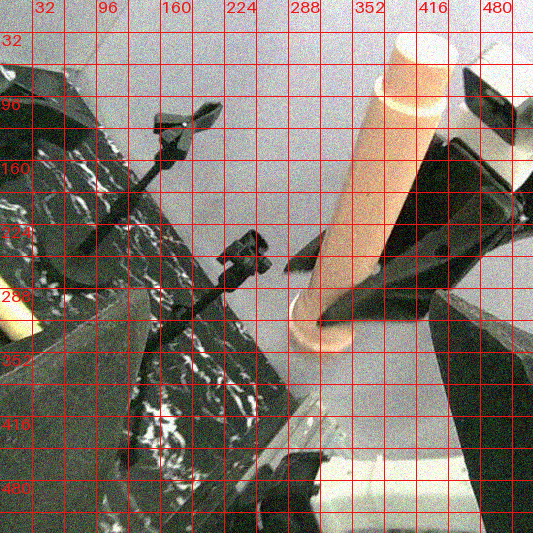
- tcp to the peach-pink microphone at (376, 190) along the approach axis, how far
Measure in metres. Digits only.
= 0.079
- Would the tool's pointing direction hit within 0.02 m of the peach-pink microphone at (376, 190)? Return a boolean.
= false
